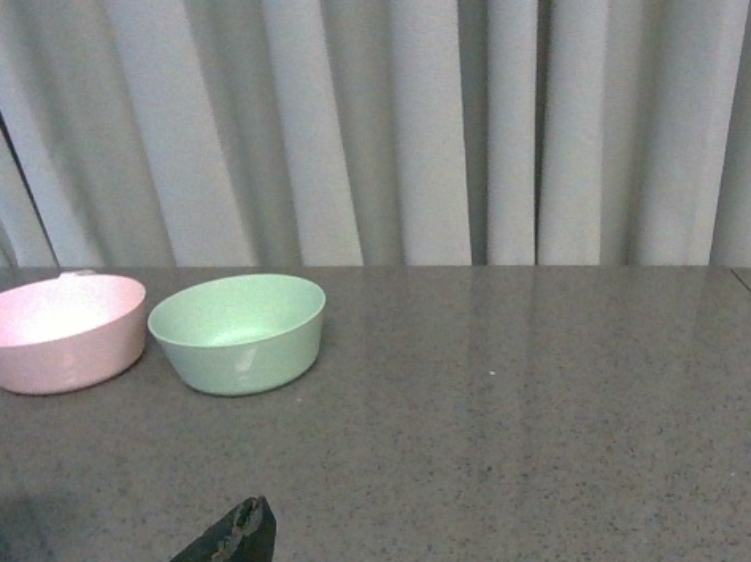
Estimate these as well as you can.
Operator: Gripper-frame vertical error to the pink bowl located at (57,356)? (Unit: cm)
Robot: Down by 12.7 cm.
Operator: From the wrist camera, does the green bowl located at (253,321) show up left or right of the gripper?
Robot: Left.
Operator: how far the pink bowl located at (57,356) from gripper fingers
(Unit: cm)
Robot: 40.7 cm.
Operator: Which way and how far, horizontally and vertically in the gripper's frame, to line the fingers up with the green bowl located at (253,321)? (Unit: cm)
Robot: Left by 17.0 cm and down by 14.6 cm.
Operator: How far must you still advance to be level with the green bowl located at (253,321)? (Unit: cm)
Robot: 36.9 cm.
